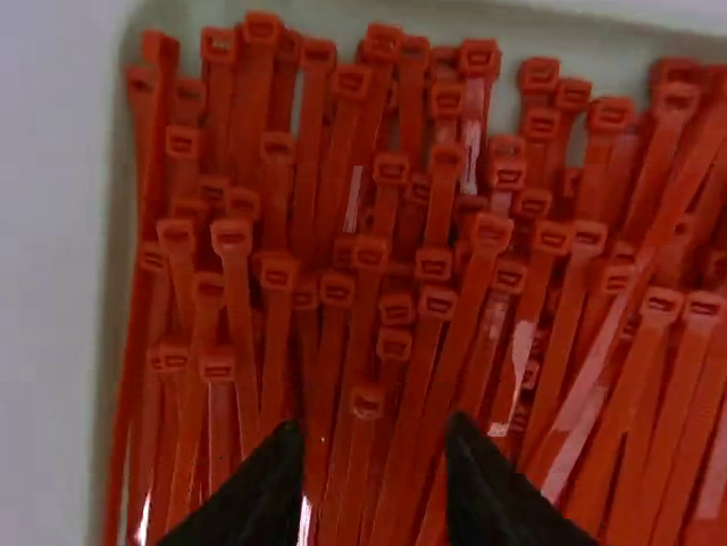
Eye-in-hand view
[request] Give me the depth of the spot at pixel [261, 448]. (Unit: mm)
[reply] 77 millimeters
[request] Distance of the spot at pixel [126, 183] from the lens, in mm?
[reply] 125 millimeters
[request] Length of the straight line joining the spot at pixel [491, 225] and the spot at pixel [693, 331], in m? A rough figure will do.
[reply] 0.06 meters
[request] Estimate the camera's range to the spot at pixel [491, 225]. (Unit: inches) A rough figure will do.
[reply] 4 inches
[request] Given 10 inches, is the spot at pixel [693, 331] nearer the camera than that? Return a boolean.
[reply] True
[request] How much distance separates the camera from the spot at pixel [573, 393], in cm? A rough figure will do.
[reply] 12 centimeters
